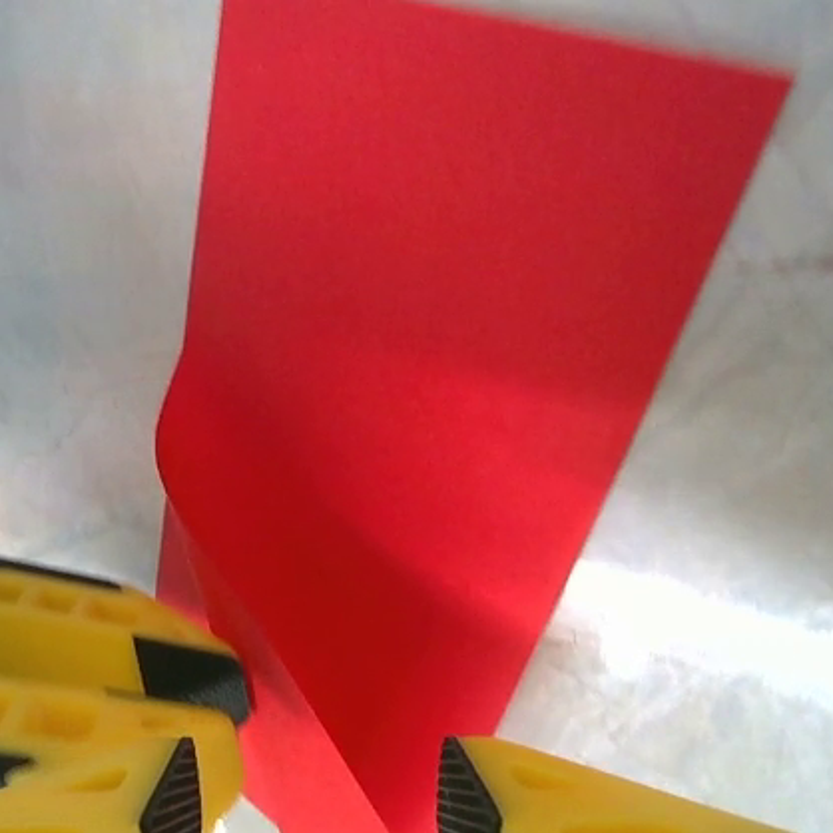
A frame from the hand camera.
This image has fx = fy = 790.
In which direction and by how much should the end effector translate sideways to align with the red paper sheet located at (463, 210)? Give it in millimetres. 23 mm to the right
Gripper frame: the red paper sheet's up/down offset from the tool axis? Give it in millimetres. 56 mm up
How far is the red paper sheet from me, looking through this camera? Give it in millimetres. ~123 mm
